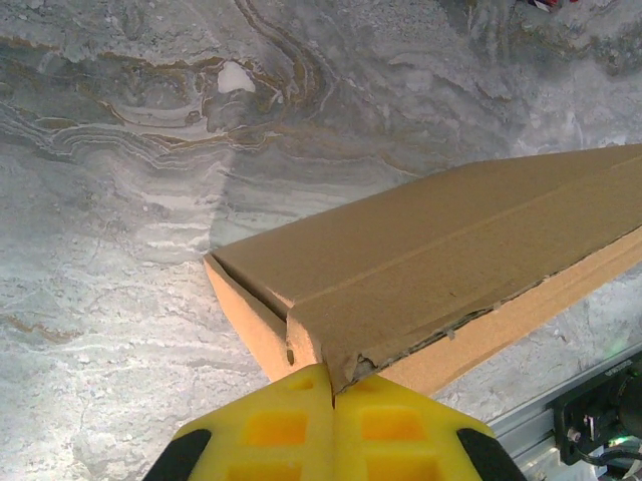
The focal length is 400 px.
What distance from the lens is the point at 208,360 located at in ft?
0.77

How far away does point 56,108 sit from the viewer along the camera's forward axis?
192 millimetres

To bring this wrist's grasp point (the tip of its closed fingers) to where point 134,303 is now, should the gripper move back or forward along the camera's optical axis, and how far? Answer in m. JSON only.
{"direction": "forward", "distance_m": 0.121}

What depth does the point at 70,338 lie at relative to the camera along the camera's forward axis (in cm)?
20.2

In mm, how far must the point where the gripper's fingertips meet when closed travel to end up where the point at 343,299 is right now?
21

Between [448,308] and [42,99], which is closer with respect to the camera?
[448,308]

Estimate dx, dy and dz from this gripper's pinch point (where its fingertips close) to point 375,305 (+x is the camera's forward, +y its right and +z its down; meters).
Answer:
(-0.003, 0.010, -0.020)

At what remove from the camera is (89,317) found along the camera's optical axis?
0.674ft

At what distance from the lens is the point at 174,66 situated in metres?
0.21

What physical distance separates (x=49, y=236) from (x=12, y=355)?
6.1 cm

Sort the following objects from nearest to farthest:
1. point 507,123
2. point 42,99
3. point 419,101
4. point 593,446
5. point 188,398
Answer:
1. point 42,99
2. point 188,398
3. point 419,101
4. point 507,123
5. point 593,446

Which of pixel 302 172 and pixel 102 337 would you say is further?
pixel 302 172

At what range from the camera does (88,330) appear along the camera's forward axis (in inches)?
8.10

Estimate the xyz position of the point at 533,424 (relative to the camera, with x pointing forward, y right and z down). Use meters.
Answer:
(0.366, 0.195, 0.172)

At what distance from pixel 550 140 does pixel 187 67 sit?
303 mm

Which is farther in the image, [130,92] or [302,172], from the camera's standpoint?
[302,172]

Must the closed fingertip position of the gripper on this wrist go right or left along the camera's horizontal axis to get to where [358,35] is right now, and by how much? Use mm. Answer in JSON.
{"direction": "right", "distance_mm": 20}

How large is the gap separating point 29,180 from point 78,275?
0.168 ft

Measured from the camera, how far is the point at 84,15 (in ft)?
0.64

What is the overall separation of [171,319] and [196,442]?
0.18m

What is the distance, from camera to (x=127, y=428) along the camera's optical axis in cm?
21.7

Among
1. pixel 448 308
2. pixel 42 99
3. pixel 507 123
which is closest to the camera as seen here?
pixel 448 308

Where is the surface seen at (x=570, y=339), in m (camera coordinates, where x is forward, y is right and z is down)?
(0.378, 0.237, 0.095)

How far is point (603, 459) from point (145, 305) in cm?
48.2

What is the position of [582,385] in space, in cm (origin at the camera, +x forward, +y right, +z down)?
(39.2, 25.8, 14.5)

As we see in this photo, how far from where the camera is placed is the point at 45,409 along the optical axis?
20.0 centimetres

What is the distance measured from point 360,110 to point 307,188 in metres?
0.07
